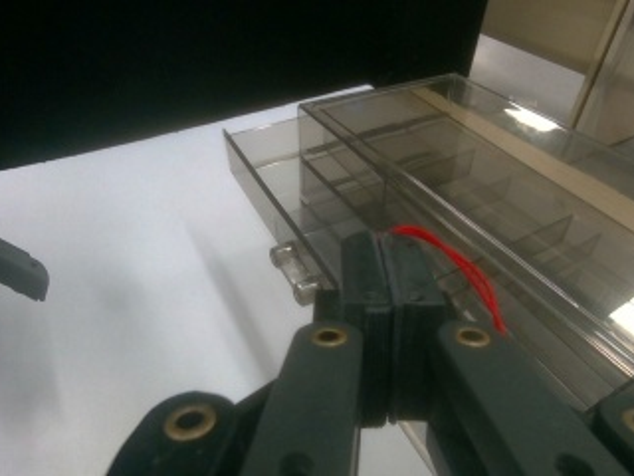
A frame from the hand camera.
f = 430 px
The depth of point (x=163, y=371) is 25.3 cm.
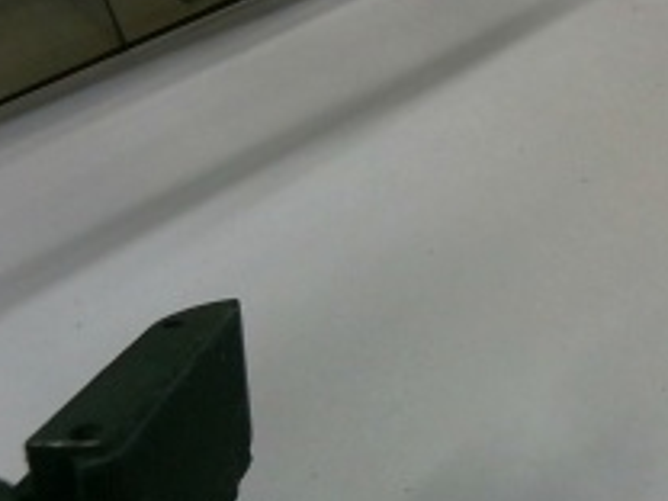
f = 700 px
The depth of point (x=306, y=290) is 17.4 cm.
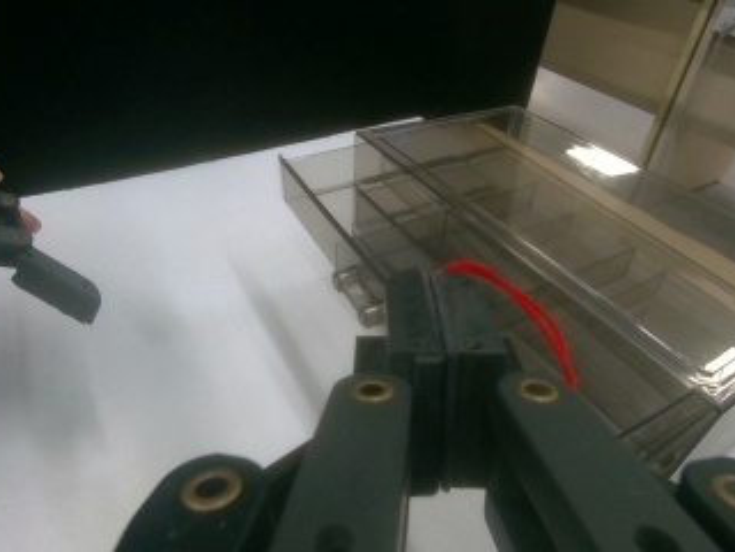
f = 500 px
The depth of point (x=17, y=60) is 66.4 cm.
